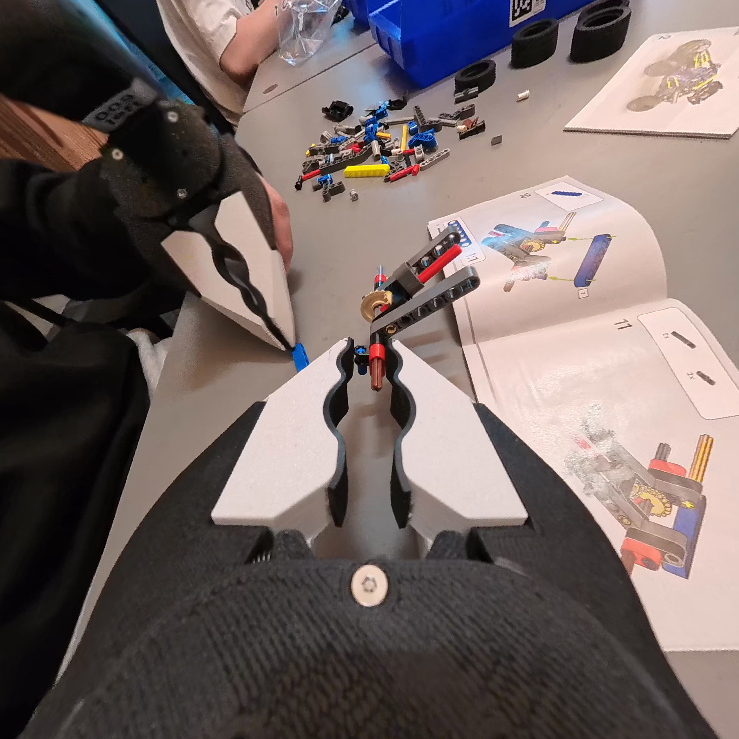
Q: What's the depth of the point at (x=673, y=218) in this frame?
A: ~182 millimetres
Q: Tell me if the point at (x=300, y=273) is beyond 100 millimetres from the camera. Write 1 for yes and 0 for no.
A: 1
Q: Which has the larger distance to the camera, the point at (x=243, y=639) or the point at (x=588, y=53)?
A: the point at (x=588, y=53)
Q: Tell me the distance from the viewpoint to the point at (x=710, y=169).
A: ~191 millimetres
